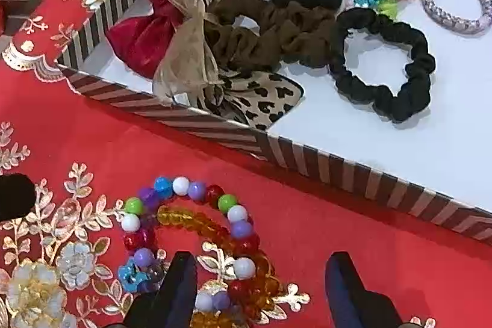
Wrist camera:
<question>Cropping slivers off the image's upper edge, which object is lost sooner, the brown scrunchie near (293, 33) or the black scrunchie near (410, 101)?
(A) the black scrunchie
(B) the brown scrunchie</question>
<answer>(B)</answer>
<question>Suppose the black scrunchie near (410, 101) gets nudged to the right in the picture; would it end up more centred?
(A) no
(B) yes</question>
<answer>(A)</answer>
<question>Going from the top of the image toward the bottom, which do you get to later: the brown scrunchie near (293, 33) or the black scrunchie near (410, 101)?
(A) the black scrunchie
(B) the brown scrunchie</question>
<answer>(A)</answer>
<question>With x increasing rightward, is the step dx from the striped tray near (440, 209) to the image centre positive?
(A) no
(B) yes</question>
<answer>(A)</answer>
<question>If you subtract the horizontal image position of the black scrunchie near (410, 101) from that of the brown scrunchie near (293, 33), measured from the left edge, is the result positive?
(A) yes
(B) no</question>
<answer>(B)</answer>
